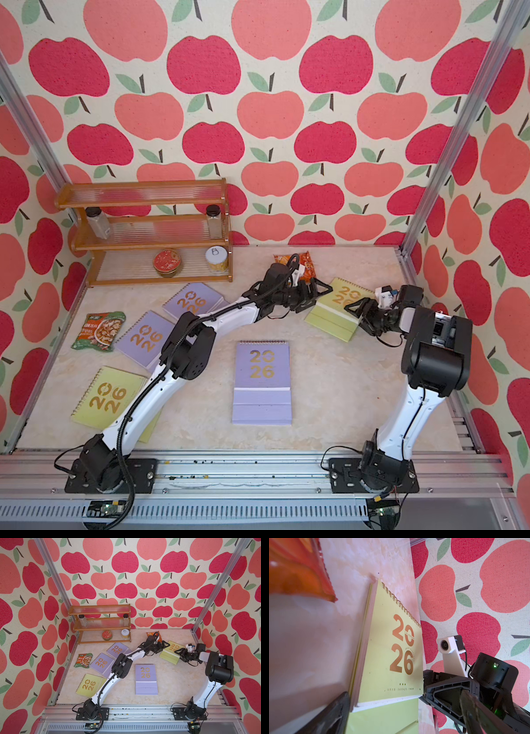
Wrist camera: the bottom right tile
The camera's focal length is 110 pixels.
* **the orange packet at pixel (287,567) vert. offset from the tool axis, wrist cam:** 91 mm up
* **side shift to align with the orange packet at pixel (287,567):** 47 mm to the left
